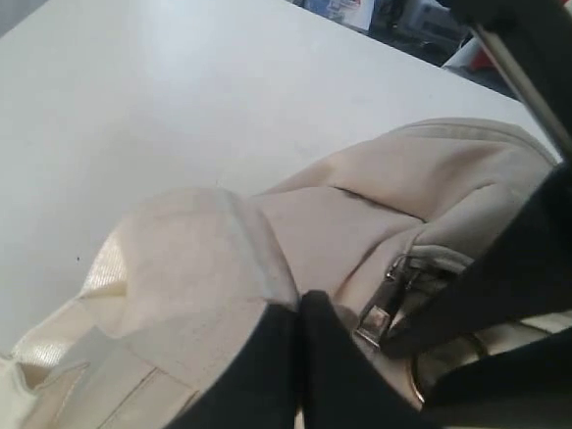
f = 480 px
> Is the spot at pixel 352,399 farther from the camera than the spot at pixel 304,352, or is it the other way around?
The spot at pixel 304,352
> What is the direct line distance between the spot at pixel 84,426 and the spot at pixel 304,352? Round it.
24 centimeters
> Depth of the spot at pixel 304,349 from the viewer? Round it.
9 centimeters
> How far does the spot at pixel 84,426 lie from the point of view of this shot? Round it.
28 centimeters
> From the camera, how far is the spot at pixel 81,226? Round it.
38 centimeters
